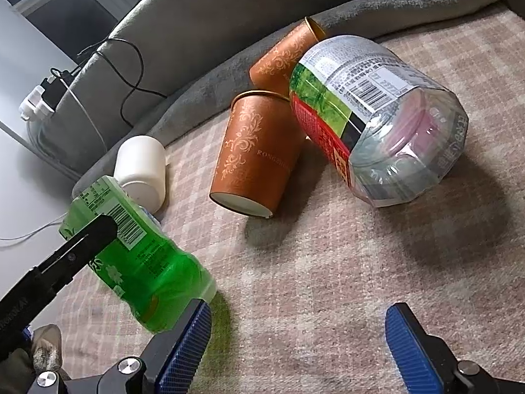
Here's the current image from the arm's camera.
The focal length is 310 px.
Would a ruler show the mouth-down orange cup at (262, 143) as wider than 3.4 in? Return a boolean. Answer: False
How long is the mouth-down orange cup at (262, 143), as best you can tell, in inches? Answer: Around 3.8 in.
